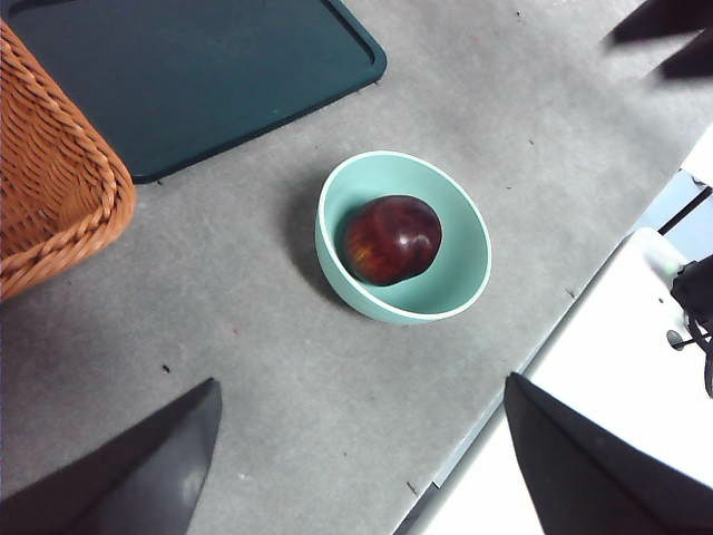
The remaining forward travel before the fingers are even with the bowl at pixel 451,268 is 23 centimetres.
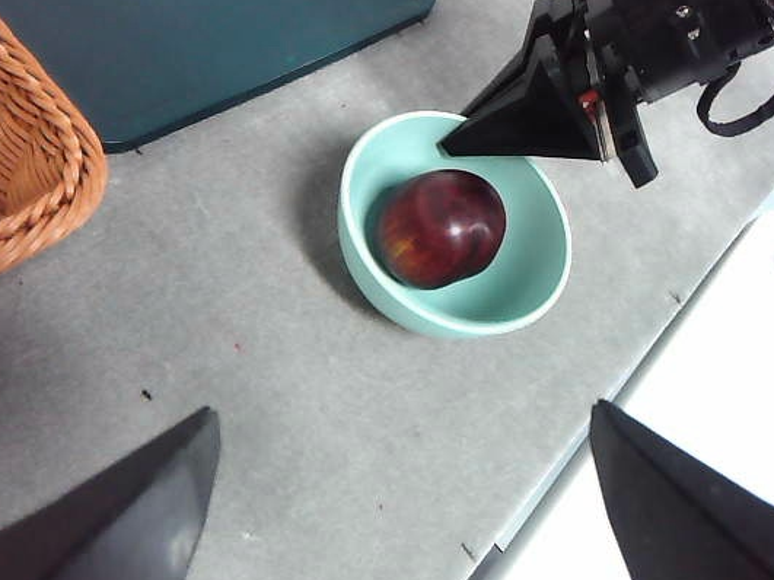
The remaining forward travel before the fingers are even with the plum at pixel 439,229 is 19 centimetres.
